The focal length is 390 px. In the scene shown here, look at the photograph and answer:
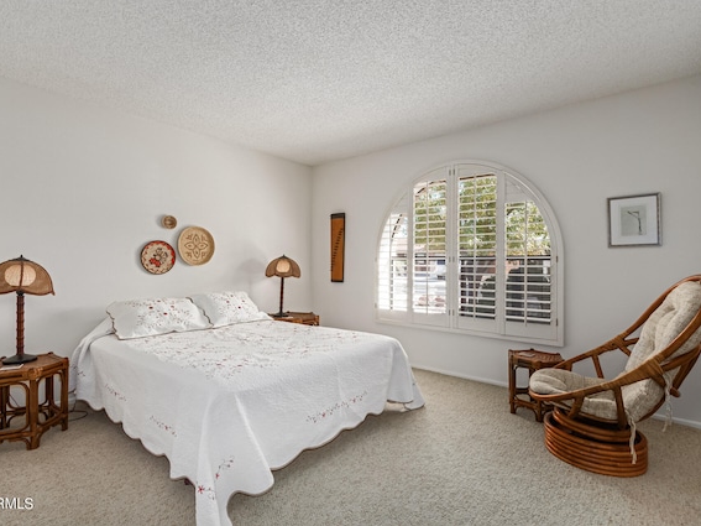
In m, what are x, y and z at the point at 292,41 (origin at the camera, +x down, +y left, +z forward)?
(-1.39, 0.37, 2.48)

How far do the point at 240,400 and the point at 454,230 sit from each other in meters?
2.86

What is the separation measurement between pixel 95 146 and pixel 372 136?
8.70 ft

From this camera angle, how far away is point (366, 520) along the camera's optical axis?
6.16ft

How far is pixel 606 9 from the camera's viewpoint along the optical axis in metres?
2.21

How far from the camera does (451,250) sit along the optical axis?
163 inches

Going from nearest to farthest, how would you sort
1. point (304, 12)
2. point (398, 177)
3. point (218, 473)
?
point (218, 473) < point (304, 12) < point (398, 177)

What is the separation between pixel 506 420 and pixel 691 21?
9.21ft

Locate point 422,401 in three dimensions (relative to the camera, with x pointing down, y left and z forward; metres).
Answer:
(1.15, -0.59, 3.28)

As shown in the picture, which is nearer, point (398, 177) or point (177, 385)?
point (177, 385)

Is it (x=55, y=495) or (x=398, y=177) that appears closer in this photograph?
(x=55, y=495)

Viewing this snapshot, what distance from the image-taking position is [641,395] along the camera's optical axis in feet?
7.37

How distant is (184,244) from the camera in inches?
158

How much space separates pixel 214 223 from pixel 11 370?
2260mm

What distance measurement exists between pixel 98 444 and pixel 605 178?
431 cm

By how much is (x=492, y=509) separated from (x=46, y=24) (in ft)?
11.9

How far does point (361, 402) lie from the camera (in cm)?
278

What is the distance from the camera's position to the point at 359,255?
4.98 m

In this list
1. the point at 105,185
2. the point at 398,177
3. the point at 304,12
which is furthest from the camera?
the point at 398,177

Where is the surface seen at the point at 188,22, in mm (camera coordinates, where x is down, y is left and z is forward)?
(-1401, 947, 2287)

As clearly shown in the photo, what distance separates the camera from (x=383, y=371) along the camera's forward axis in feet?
9.89

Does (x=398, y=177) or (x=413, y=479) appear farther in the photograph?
(x=398, y=177)

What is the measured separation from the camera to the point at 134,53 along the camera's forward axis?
260cm
